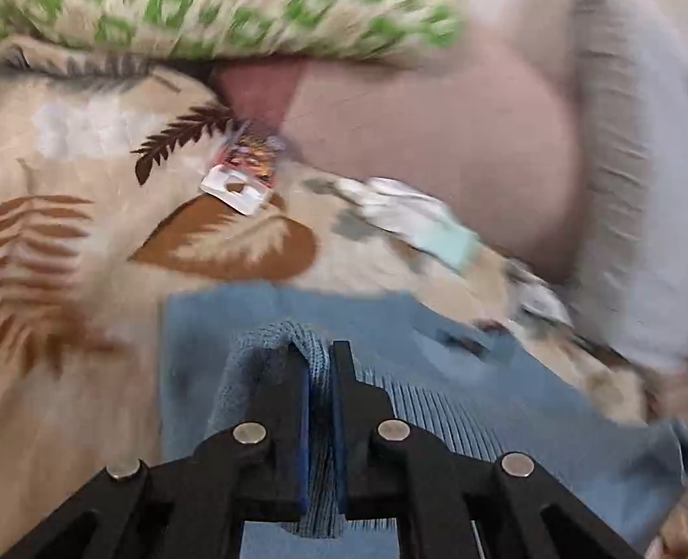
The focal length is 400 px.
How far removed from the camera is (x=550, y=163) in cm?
44.3

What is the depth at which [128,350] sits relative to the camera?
0.768ft

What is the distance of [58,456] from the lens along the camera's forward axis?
0.176 metres

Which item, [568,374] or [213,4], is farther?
[568,374]

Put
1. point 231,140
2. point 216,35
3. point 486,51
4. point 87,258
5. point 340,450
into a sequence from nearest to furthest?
1. point 340,450
2. point 87,258
3. point 216,35
4. point 231,140
5. point 486,51

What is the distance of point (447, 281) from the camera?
1.384 feet

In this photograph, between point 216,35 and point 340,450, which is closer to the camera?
point 340,450

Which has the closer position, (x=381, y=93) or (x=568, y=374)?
(x=381, y=93)

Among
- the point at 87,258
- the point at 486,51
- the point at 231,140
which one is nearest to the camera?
the point at 87,258

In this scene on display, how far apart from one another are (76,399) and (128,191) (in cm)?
17.5

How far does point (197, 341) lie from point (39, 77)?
31.0cm

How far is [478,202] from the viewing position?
45.6 centimetres

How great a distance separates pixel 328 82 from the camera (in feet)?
1.221

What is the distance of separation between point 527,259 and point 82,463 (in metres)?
0.532

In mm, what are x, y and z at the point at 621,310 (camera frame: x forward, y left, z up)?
(390, -326, -42)

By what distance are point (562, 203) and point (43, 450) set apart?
1.894 feet

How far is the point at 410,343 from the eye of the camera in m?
0.342

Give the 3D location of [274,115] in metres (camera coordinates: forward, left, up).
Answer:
(0.395, 0.072, 0.172)

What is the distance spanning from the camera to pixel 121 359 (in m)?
0.228

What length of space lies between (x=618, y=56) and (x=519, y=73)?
16.1 cm

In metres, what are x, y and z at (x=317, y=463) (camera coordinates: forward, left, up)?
(0.095, 0.006, -0.047)

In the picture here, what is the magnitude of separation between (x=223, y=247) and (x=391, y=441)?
0.265m

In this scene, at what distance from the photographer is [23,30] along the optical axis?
233mm
